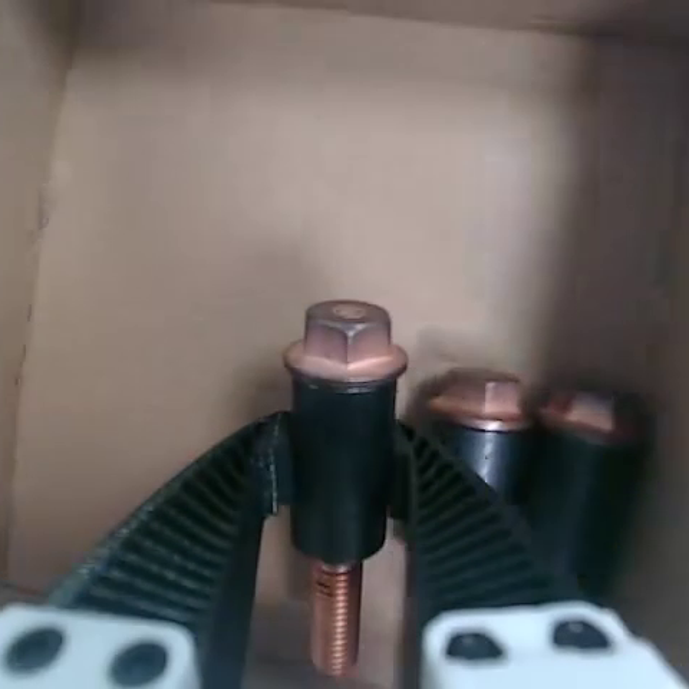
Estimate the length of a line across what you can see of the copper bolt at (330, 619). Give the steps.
Real span ~ 1.0 cm
Edge pixels: (312, 619), (359, 620)
Span in the image = sqrt((359 - 312)**2 + (620 - 619)**2) = 47 px
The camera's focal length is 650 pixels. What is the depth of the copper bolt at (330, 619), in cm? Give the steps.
Depth = focal length * real span / span in the image = 650 * 1.0 / 47 = 13.8 cm
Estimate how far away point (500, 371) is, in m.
0.149
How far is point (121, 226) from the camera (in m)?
0.164
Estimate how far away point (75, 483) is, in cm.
16.8
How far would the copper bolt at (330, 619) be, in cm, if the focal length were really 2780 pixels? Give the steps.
Depth = focal length * real span / span in the image = 2780 * 1.0 / 47 = 59.1 cm
